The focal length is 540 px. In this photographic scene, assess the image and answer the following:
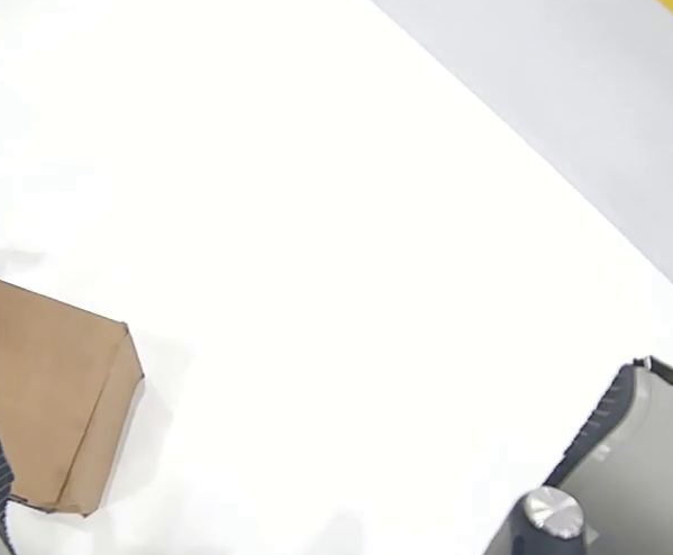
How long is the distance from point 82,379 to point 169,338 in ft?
0.32

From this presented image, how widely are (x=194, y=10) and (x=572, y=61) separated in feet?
4.32

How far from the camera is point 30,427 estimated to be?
0.19m

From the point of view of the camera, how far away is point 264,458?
28.5 cm

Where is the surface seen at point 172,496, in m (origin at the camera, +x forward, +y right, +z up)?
(0.266, -0.090, -0.116)

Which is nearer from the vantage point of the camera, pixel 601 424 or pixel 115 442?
pixel 601 424

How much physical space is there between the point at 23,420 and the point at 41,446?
0.01 meters

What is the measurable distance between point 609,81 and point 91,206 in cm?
148.2

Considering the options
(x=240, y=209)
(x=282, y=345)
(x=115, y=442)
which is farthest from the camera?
(x=240, y=209)

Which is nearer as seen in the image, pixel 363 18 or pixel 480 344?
pixel 480 344

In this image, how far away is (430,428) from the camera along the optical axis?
0.31 m

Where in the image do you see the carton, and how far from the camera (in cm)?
(11, 376), 19.7 cm

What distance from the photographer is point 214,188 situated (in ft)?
1.13

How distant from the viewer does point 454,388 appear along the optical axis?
1.075ft

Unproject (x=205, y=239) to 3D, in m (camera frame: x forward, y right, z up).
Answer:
(0.328, -0.085, 0.023)

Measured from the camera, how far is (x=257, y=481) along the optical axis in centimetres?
27.9

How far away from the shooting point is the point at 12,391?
0.639 ft

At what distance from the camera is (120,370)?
0.740 feet
